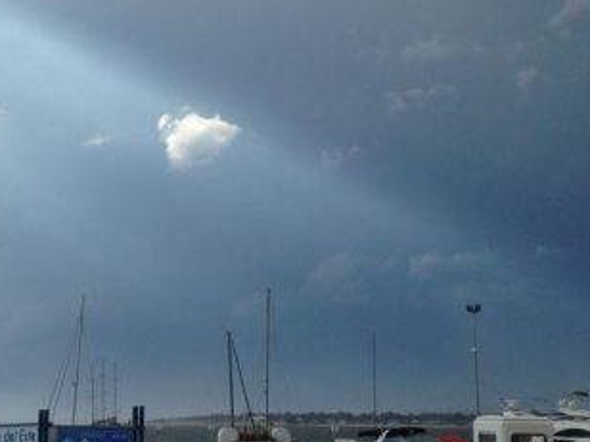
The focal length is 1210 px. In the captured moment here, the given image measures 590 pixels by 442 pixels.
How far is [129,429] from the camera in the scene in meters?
27.2

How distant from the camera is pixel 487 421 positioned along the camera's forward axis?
26916 mm

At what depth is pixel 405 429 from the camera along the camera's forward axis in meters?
69.4

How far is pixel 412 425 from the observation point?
6985 cm
